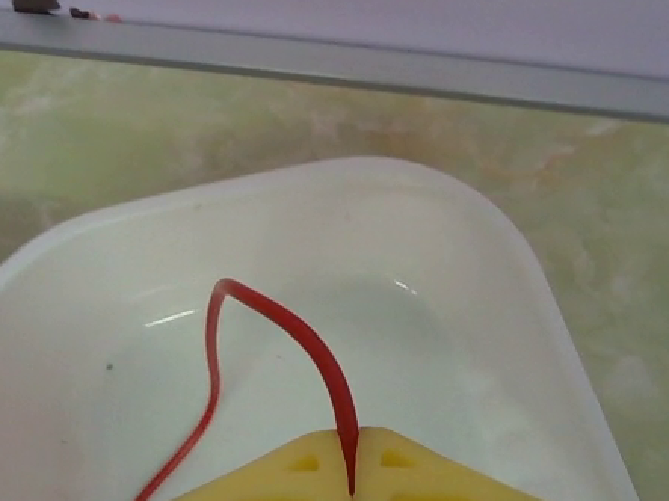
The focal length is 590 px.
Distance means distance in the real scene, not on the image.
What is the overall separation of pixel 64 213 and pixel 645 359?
0.769 ft

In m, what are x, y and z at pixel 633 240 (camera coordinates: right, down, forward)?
(0.120, -0.004, 0.234)

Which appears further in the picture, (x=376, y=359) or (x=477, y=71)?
(x=477, y=71)

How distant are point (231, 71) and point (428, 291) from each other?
146 mm

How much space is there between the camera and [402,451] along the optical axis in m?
0.082

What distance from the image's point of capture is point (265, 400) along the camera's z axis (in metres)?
0.206

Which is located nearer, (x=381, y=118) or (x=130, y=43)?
(x=381, y=118)

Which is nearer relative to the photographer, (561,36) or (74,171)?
(74,171)

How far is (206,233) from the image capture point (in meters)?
0.184

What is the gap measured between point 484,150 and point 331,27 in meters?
0.101

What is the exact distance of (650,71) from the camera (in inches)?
11.08

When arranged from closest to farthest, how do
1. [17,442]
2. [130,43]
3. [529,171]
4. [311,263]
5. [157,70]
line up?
[17,442], [311,263], [529,171], [157,70], [130,43]

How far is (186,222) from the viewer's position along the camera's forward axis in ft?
0.584

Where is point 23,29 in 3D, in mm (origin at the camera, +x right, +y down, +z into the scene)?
(-162, -115, 301)

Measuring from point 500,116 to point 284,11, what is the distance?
0.117 meters

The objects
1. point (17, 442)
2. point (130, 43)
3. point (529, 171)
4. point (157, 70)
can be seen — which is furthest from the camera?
point (130, 43)

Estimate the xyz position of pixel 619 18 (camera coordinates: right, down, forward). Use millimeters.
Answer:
(128, -104, 257)

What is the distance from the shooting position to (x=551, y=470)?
168mm

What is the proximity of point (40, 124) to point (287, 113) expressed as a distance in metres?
0.111

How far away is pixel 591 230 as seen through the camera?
0.774ft

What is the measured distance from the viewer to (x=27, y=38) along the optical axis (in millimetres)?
297

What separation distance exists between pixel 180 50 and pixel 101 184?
85mm

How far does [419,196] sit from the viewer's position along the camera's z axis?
17.7 cm
